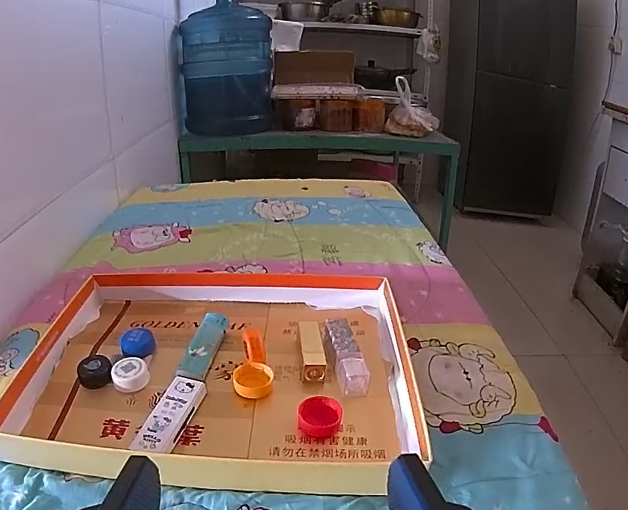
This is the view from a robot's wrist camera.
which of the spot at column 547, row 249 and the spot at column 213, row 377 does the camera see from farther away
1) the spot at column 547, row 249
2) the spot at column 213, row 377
1

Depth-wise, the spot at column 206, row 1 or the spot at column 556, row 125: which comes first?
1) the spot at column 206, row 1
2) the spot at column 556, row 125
1

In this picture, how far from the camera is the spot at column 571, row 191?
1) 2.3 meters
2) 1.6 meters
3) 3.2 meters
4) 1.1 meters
1

